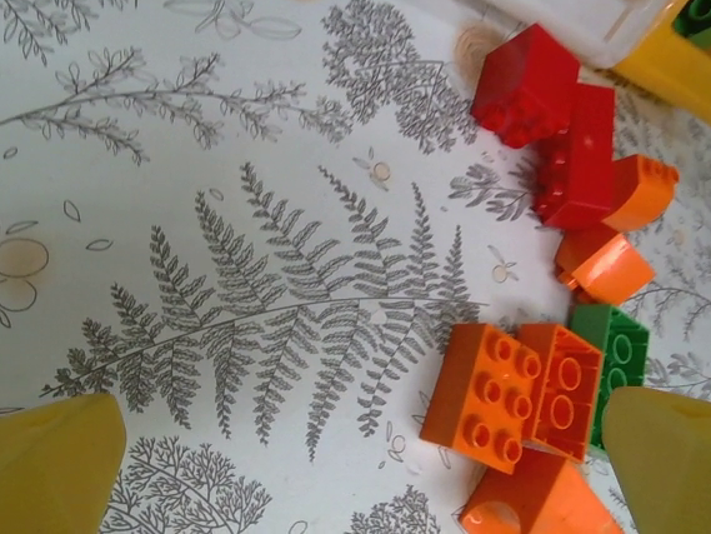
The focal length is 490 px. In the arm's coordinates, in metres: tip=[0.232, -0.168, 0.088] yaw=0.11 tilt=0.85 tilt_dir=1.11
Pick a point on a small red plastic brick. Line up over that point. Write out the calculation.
Small red plastic brick: pixel (529, 76)
Going straight down, the gripper lands at: (242, 389)
Error right in the picture ≈ 0.108 m
Error up in the picture ≈ 0.123 m
Picture right, in the arm's axes = (cos(yaw), sin(yaw)) = (cos(0.11), sin(0.11)) = (0.994, 0.110)
Picture up, in the arm's axes = (-sin(yaw), cos(yaw)) = (-0.110, 0.994)
Move = error right × picture right + error up × picture up = 0.108 × (0.994, 0.110) + 0.123 × (-0.110, 0.994) = (0.094, 0.134) m
Target = tip + move = (0.232, -0.168) + (0.094, 0.134) = (0.326, -0.034) m
Distance to move = √(0.094² + 0.134²) = 0.164 m
Already lined up (within 0.02 m)? 0.164 ≥ 0.02, so no
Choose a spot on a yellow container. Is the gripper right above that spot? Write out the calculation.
Yellow container: pixel (692, 78)
Going straight down, the gripper lands at: (242, 389)
Error right in the picture ≈ 0.234 m
Error up in the picture ≈ 0.154 m
Picture right, in the arm's axes = (cos(yaw), sin(yaw)) = (cos(0.11), sin(0.11)) = (0.994, 0.110)
Picture up, in the arm's axes = (-sin(yaw), cos(yaw)) = (-0.110, 0.994)
Move = error right × picture right + error up × picture up = 0.234 × (0.994, 0.110) + 0.154 × (-0.110, 0.994) = (0.216, 0.179) m
Target = tip + move = (0.232, -0.168) + (0.216, 0.179) = (0.448, 0.011) m
Distance to move = √(0.216² + 0.179²) = 0.281 m
Lined up (within 0.02 m)? 0.281 ≥ 0.02, so no
